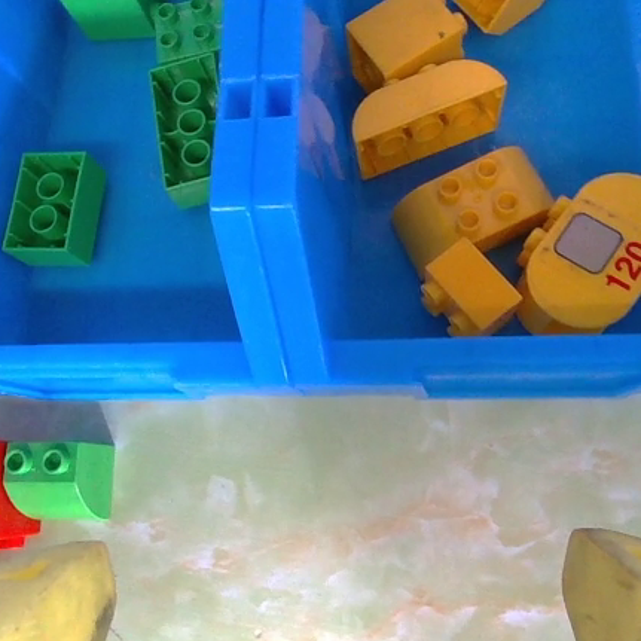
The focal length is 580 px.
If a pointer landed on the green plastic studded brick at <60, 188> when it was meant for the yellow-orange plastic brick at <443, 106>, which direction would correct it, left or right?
Right
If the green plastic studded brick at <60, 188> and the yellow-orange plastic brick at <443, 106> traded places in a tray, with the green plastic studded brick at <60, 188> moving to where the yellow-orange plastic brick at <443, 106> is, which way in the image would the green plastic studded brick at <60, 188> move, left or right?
Right
